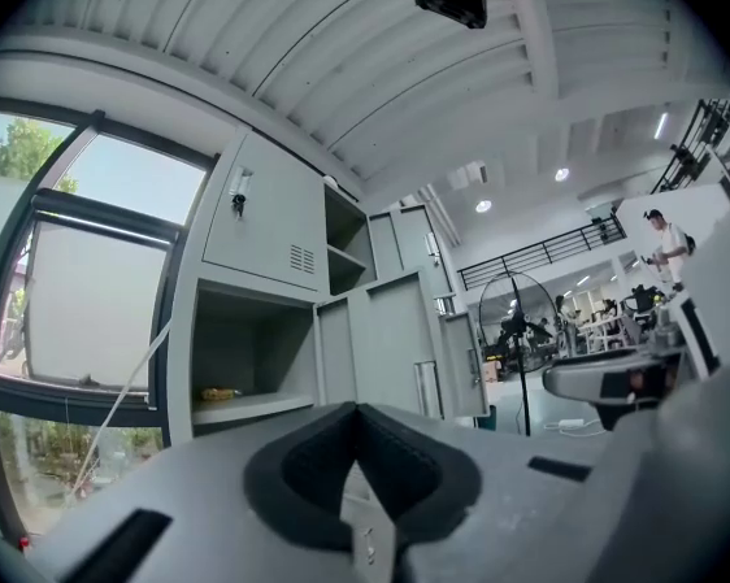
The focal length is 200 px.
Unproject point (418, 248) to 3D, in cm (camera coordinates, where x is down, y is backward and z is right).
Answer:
(-16.3, -72.3, 20.3)

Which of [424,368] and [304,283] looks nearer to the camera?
[424,368]

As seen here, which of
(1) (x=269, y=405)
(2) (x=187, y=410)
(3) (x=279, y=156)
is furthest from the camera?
(3) (x=279, y=156)

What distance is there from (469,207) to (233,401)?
6.16 meters

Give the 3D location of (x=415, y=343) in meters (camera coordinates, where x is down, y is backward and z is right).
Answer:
(0.082, -0.298, 0.080)

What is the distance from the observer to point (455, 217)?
17.428 feet

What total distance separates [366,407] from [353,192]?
6.080 ft

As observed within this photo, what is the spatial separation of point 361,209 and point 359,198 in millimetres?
1086

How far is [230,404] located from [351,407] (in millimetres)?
355

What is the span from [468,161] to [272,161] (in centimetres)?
157.5

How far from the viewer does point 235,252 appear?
1.027 ft

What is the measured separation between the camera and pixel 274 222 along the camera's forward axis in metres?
0.41

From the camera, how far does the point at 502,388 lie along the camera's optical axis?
9.644 ft

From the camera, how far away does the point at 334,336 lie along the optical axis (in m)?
0.39

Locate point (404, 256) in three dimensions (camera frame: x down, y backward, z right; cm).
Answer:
(-13.2, -72.3, 14.8)

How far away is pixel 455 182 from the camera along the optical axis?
4.25 metres

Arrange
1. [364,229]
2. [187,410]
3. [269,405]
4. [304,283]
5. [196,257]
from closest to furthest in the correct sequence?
1. [187,410]
2. [196,257]
3. [269,405]
4. [304,283]
5. [364,229]

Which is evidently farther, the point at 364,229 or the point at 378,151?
the point at 378,151

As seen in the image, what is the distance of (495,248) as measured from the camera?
4.86 meters

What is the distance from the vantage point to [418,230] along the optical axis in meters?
0.75

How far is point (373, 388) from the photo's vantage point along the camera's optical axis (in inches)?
12.32

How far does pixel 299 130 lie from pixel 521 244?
562.8 cm

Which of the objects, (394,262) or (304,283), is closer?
(304,283)
